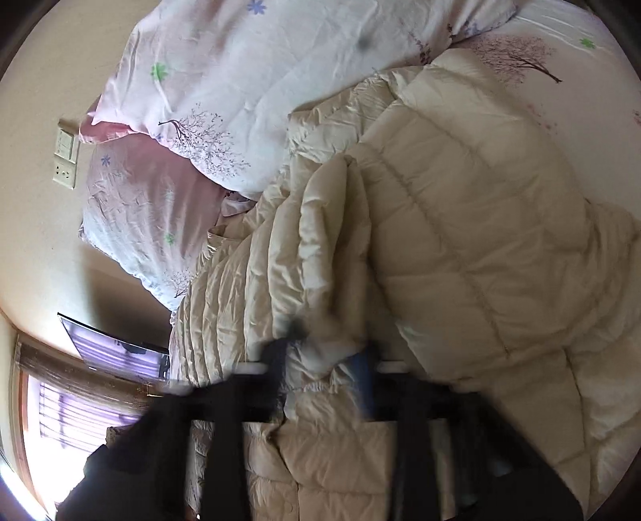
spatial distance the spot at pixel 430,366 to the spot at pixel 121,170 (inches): 19
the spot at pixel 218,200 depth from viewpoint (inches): 14
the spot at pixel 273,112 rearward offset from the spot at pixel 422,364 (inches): 5
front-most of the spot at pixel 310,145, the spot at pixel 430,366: spot at pixel 430,366
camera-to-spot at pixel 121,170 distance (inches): 12
